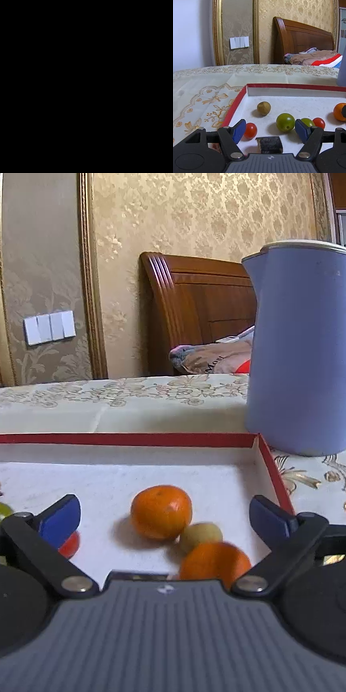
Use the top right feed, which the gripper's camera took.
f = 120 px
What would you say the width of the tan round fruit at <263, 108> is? 2.9 centimetres
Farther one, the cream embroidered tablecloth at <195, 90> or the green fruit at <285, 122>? the cream embroidered tablecloth
